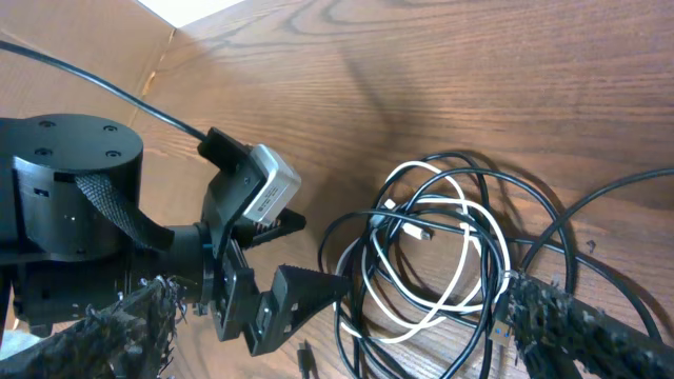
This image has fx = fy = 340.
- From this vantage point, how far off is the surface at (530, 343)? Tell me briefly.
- The depth is 3.1 inches.
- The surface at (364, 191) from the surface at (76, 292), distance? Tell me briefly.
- approx 9.3 inches
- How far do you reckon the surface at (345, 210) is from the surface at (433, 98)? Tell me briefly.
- About 5.4 inches apart.
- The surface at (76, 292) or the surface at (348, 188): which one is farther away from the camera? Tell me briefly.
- That would be the surface at (348, 188).
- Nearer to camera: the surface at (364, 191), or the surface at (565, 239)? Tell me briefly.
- The closer one is the surface at (565, 239).
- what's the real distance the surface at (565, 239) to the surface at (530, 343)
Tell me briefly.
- 6.7 inches
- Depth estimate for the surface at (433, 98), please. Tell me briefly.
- The surface at (433, 98) sits about 12.8 inches away.
